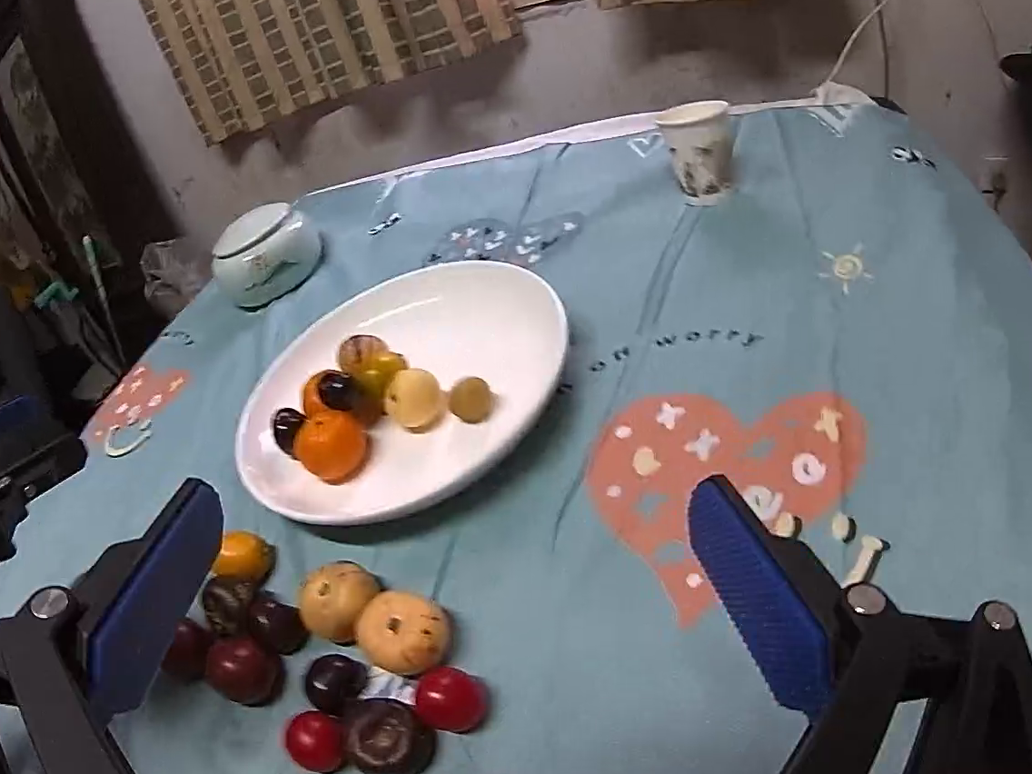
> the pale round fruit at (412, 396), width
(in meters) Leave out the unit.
0.039
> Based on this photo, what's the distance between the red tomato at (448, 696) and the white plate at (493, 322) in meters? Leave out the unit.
0.277
